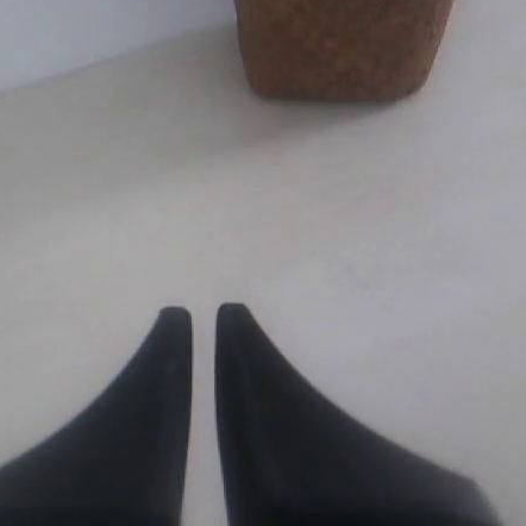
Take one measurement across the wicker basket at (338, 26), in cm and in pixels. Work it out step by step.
Actual size ≈ 16.9 cm
Opposite edges: (239, 27), (444, 27)
Apparent size = 444 - 239 = 205 px
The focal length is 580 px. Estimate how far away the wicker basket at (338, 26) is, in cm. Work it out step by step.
Distance = focal length * actual size / apparent size = 580 * 16.9 / 205 = 47.8 cm
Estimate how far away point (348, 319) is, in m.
0.41
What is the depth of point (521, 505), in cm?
32.9
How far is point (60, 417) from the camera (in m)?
0.39
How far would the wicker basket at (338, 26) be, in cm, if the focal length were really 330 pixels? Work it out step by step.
Distance = focal length * actual size / apparent size = 330 * 16.9 / 205 = 27.2 cm
